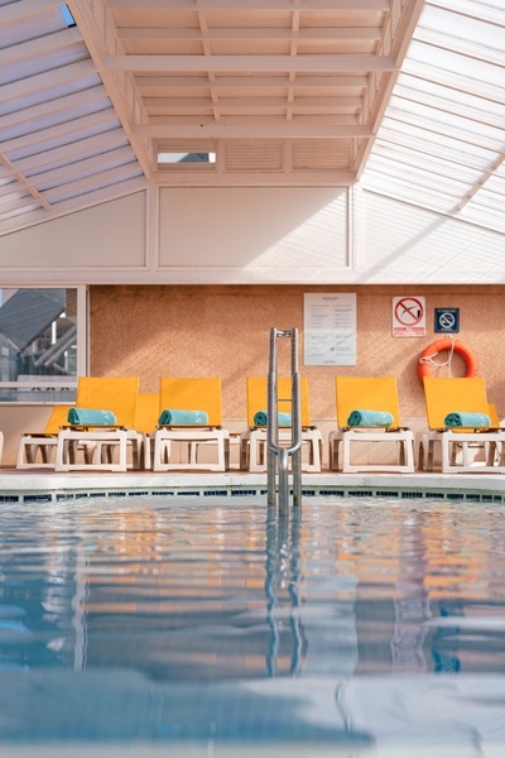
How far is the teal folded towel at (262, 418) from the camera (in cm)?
938.3
